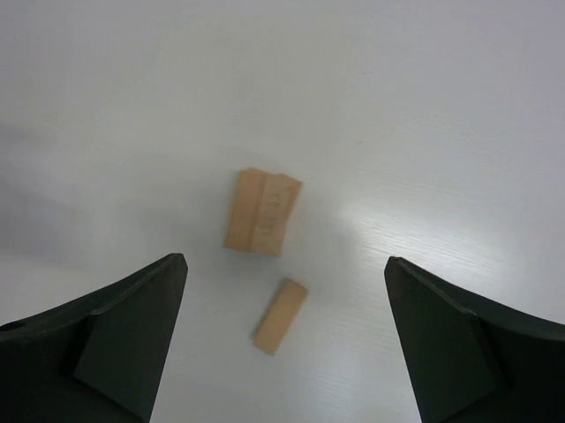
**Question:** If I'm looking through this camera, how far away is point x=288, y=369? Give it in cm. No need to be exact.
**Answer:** 36

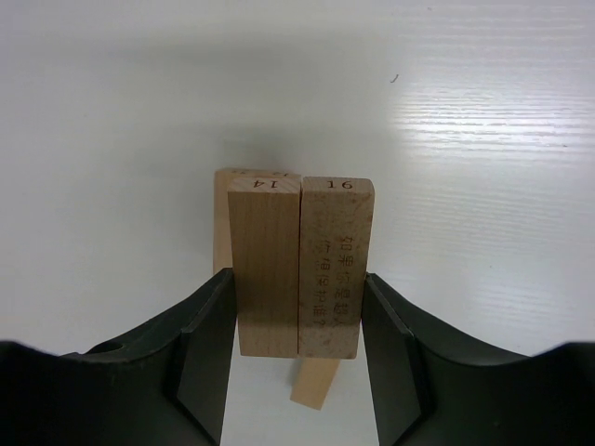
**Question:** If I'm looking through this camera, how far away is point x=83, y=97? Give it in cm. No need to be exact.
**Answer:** 24

